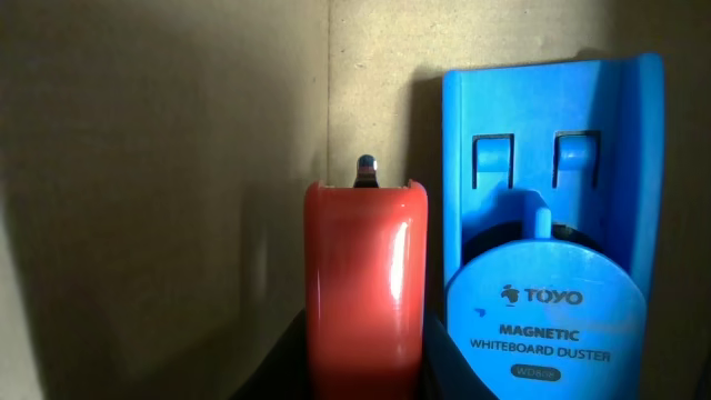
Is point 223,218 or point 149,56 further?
point 223,218

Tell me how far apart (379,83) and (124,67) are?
82mm

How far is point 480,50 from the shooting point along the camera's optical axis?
111mm

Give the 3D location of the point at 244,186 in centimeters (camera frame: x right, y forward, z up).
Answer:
(-2.7, 8.6, 0.3)

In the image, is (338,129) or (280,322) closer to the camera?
(280,322)

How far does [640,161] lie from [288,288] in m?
0.101

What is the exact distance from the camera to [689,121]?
0.100m

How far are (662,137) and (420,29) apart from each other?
2.83 inches

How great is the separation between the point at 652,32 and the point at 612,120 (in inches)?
1.09

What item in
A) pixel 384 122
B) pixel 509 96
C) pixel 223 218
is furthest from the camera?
pixel 384 122

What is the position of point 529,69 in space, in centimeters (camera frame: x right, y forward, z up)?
(4.8, 10.0, 3.6)

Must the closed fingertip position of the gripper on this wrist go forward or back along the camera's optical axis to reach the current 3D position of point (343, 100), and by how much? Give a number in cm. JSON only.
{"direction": "forward", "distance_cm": 3.0}

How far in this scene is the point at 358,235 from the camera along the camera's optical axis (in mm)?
65

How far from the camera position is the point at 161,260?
6.5 centimetres

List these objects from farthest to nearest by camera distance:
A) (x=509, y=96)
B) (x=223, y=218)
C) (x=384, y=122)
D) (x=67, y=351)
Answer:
(x=384, y=122) → (x=509, y=96) → (x=223, y=218) → (x=67, y=351)

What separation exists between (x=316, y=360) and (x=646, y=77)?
0.101 metres

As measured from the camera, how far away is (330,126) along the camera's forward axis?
0.424ft

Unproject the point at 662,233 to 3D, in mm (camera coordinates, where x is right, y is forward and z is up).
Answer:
(93, 109, -10)

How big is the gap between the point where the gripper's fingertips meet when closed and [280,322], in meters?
0.026

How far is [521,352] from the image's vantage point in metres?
0.100

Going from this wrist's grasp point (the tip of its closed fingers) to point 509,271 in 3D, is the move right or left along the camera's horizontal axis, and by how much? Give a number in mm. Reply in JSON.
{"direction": "right", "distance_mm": 42}

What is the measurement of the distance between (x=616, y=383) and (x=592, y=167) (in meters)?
0.059

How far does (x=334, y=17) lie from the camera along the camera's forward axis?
120 mm

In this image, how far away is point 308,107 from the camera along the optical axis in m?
0.113

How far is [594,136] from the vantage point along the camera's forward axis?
99mm

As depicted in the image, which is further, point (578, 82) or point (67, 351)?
point (578, 82)

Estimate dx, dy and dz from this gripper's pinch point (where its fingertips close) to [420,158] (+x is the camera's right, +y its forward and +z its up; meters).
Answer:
(0.022, 0.028, 0.048)
